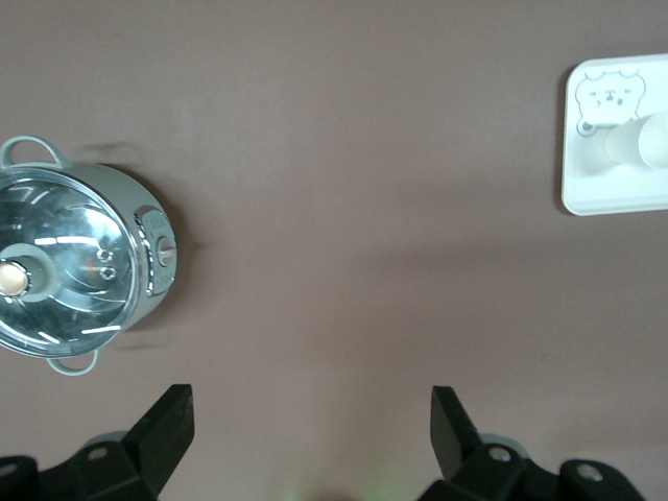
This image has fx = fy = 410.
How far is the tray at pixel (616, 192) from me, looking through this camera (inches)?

roughly 24.3 in

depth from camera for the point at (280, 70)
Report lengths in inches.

roughly 22.6 in

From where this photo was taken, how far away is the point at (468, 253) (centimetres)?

roughly 63.6 cm

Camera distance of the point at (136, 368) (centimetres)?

roughly 66.8 cm

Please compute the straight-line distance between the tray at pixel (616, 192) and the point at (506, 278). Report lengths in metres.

roughly 0.208 m

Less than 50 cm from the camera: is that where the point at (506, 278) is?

no

